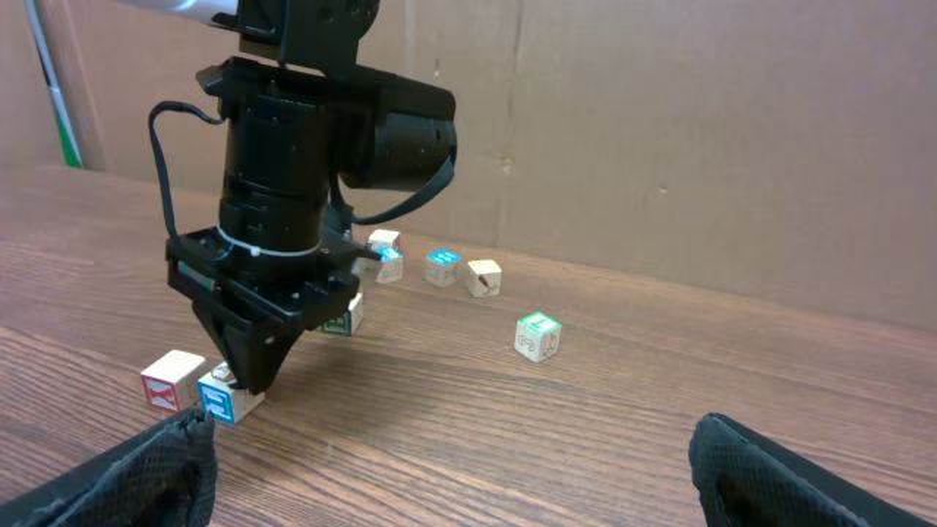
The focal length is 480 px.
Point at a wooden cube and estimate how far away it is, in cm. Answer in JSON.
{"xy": [170, 375], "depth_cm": 33.3}
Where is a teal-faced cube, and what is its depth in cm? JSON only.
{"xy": [444, 258], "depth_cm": 53.6}
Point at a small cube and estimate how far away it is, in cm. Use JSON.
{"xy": [538, 328], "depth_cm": 41.9}
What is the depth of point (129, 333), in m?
0.42
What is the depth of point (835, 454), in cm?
34.8
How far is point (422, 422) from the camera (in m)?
0.35
